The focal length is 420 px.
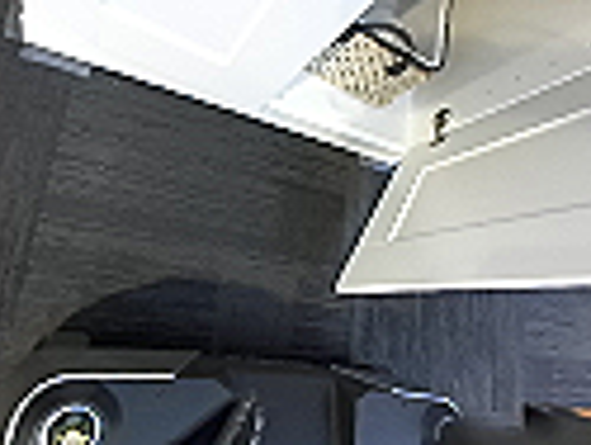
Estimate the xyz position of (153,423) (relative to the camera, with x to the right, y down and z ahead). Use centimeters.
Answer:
(-16.0, 22.7, 47.7)

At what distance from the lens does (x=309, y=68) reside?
87.2 cm

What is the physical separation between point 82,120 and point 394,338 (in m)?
0.80

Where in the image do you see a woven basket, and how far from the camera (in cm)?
[361, 63], 84.3 cm

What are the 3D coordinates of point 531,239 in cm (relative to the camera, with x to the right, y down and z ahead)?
(31.1, 2.2, 54.5)

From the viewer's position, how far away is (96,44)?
0.73m

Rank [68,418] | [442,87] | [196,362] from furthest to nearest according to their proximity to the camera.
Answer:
[442,87] > [196,362] > [68,418]

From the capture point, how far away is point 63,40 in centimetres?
72.7

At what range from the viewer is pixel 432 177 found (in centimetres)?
84.9

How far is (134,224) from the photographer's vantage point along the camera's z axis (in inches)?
30.22

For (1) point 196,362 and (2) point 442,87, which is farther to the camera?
(2) point 442,87

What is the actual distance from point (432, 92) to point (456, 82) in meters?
0.07

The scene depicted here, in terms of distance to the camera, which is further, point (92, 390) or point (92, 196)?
point (92, 196)

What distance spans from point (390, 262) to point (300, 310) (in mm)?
237

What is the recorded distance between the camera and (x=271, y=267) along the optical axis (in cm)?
88.2

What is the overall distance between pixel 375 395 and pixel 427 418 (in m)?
0.11

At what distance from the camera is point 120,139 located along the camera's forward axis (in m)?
0.78

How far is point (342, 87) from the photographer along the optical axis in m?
0.92
